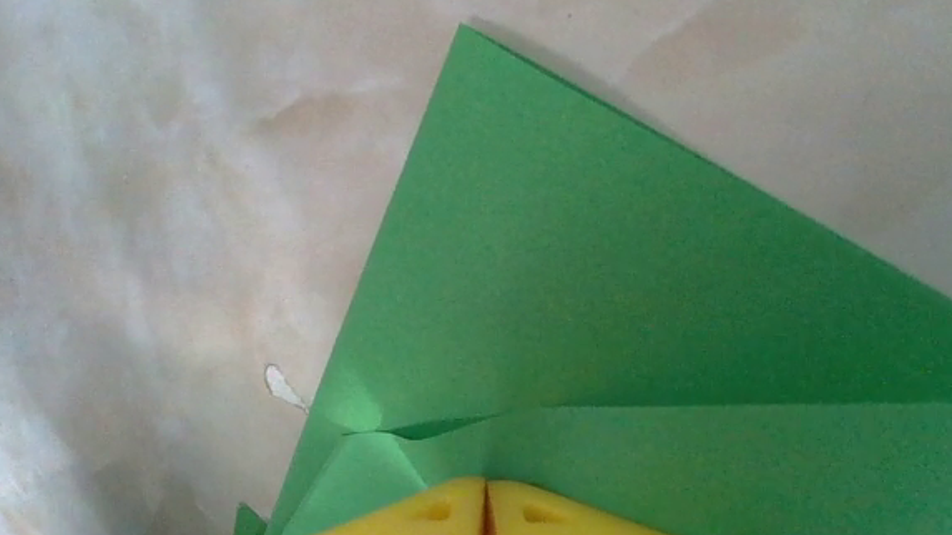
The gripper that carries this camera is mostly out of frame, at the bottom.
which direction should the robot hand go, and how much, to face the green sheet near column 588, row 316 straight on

1.1 centimetres right; 3.3 centimetres up.

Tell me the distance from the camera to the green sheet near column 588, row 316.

7.8 centimetres.

